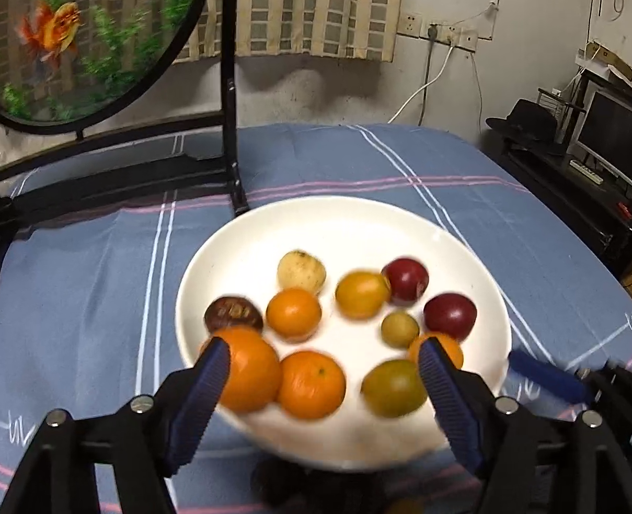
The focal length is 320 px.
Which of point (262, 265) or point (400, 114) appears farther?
point (400, 114)

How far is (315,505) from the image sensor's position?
13.2 centimetres

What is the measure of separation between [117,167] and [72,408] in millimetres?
252

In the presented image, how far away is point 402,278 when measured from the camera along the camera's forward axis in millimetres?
239

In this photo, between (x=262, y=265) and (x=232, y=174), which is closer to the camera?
(x=262, y=265)

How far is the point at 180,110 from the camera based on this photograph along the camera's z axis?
845 mm

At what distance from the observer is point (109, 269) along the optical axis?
0.26m

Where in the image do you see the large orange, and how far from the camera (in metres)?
(247, 375), 0.146 metres

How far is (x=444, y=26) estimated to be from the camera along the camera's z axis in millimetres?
821

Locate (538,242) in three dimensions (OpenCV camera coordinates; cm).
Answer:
(27.4, -1.8, 32.8)

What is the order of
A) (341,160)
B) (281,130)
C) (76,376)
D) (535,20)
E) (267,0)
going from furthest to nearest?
(535,20)
(267,0)
(281,130)
(341,160)
(76,376)

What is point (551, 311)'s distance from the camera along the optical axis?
0.25 m

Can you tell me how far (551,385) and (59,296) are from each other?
1.268 ft

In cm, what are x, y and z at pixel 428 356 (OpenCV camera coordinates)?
(4.0, 3.5, 10.6)

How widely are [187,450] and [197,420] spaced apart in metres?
0.01

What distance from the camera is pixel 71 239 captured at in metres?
0.29

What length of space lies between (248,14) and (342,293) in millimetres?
778

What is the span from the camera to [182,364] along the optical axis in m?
0.21
